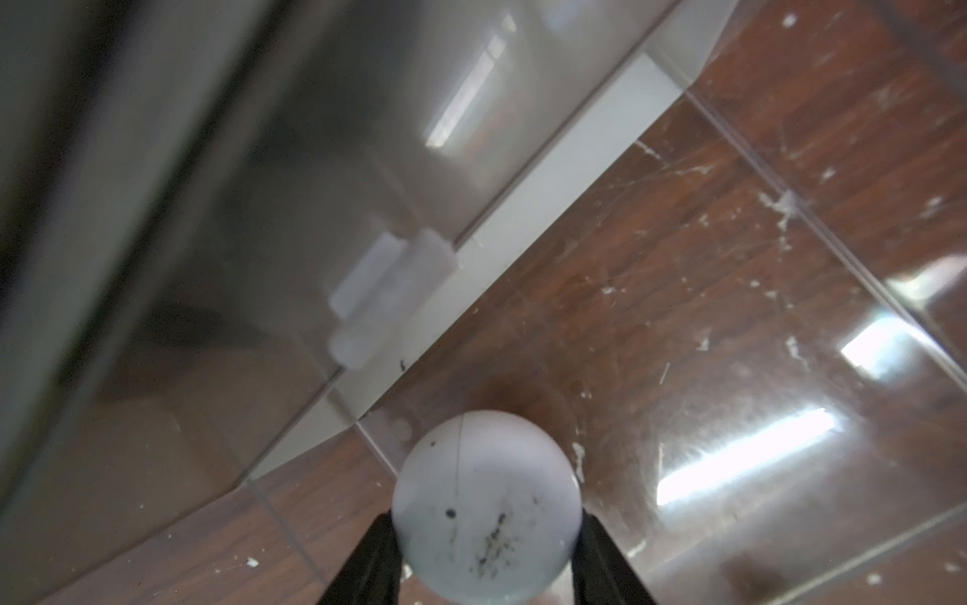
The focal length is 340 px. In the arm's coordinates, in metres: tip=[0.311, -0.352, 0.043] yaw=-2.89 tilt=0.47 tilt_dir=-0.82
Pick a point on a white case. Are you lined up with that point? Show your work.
White case: at (486, 505)
Going straight down, the gripper lands at: (483, 516)
Error right in the image ≈ 0.004 m
Error up in the image ≈ 0.011 m
Image right, in the arm's axes = (cos(yaw), sin(yaw)) = (cos(-2.89), sin(-2.89)) = (-0.969, -0.249)
Image up, in the arm's axes = (-sin(yaw), cos(yaw)) = (0.249, -0.969)
Move = error right × image right + error up × image up = 0.004 × (-0.969, -0.249) + 0.011 × (0.249, -0.969) = (-0.001, -0.012) m
Goal = tip + move = (0.311, -0.352) + (-0.001, -0.012) = (0.310, -0.364) m
Length of the move = √((-0.001)² + (-0.012)²) = 0.012 m
Lined up (within 0.02 m)? 0.012 < 0.02, so yes
